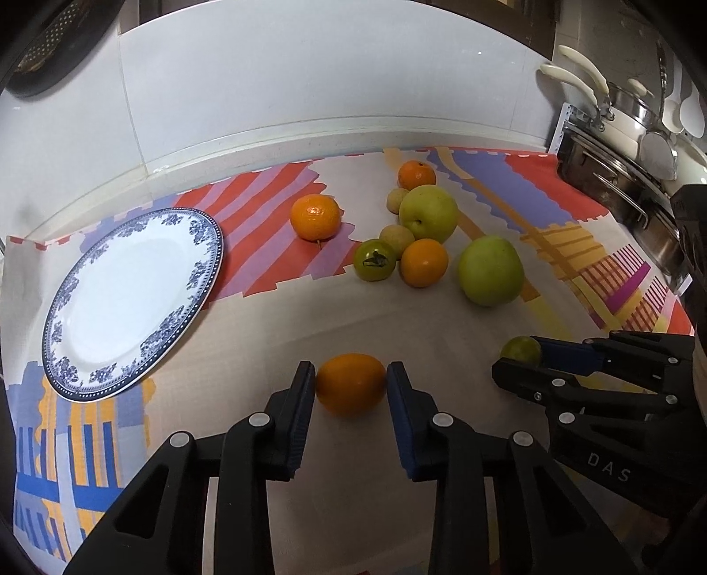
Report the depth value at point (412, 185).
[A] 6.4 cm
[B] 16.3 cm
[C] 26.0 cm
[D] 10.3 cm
C
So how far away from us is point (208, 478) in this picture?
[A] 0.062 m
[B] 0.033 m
A
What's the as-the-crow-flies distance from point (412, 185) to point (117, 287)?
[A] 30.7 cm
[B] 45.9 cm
A
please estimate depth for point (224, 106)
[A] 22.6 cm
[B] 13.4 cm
A
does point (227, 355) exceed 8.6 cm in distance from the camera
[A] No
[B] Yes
B
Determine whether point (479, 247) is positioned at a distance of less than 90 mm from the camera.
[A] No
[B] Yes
A
